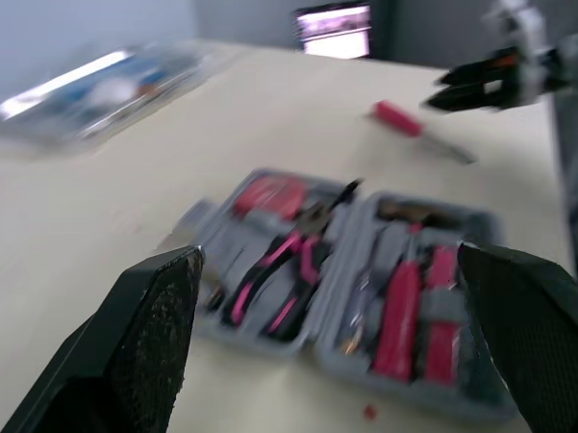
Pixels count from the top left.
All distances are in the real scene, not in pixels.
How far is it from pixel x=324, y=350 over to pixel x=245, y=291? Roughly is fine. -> ~70 millimetres.
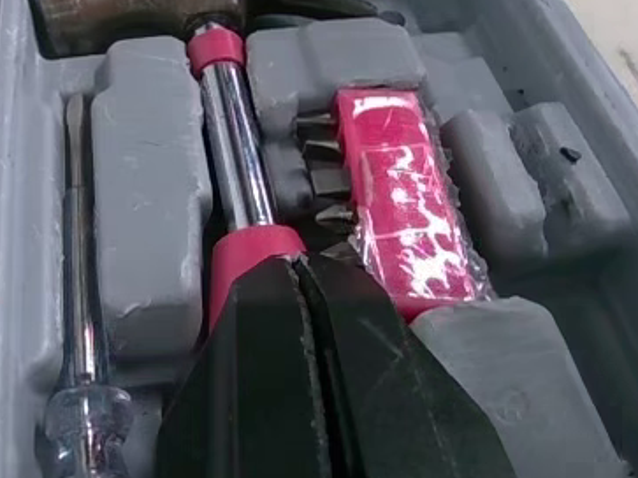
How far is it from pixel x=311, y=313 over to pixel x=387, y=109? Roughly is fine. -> ~57 millimetres.
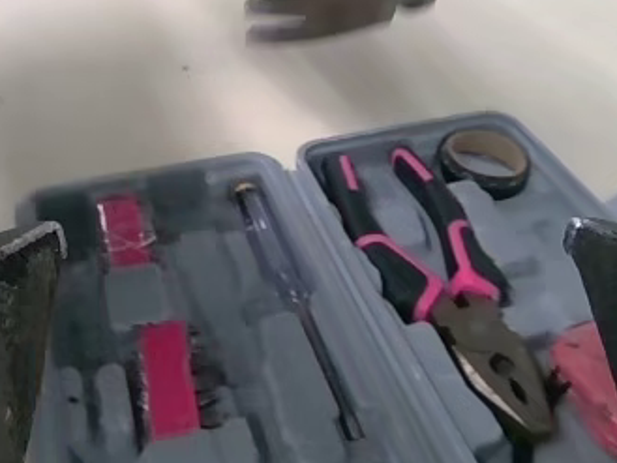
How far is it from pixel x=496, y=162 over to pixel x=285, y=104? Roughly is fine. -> ~122 millimetres.
